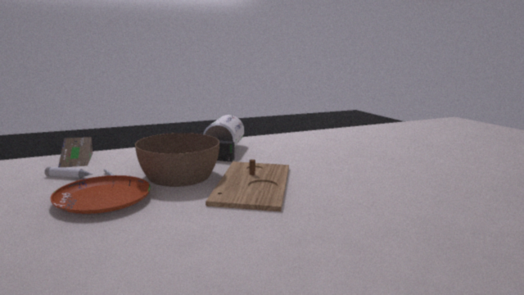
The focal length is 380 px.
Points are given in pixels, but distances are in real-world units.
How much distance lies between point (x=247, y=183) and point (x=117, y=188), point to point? About 8.5 inches.
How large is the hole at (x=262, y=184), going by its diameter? About 2.0 inches.
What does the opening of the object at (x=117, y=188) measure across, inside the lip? About 5.5 inches.
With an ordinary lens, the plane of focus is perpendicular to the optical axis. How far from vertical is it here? About 15°.
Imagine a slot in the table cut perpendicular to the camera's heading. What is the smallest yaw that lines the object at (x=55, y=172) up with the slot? About 6°.
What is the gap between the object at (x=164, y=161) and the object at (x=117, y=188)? About 0.5 inches.
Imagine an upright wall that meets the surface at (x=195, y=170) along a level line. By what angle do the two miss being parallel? About 17°.
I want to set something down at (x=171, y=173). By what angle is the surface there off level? About 72°.
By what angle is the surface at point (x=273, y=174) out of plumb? About 90°.
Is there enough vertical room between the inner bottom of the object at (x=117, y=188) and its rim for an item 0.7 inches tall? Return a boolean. False
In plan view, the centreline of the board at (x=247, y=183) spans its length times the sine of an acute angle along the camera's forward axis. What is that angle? About 83°.
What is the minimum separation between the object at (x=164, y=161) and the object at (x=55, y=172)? About 3.4 inches.
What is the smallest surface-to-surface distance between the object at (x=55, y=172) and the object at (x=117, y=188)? About 1.4 inches.
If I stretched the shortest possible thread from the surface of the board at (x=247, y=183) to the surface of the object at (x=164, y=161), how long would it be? About 0.9 inches.
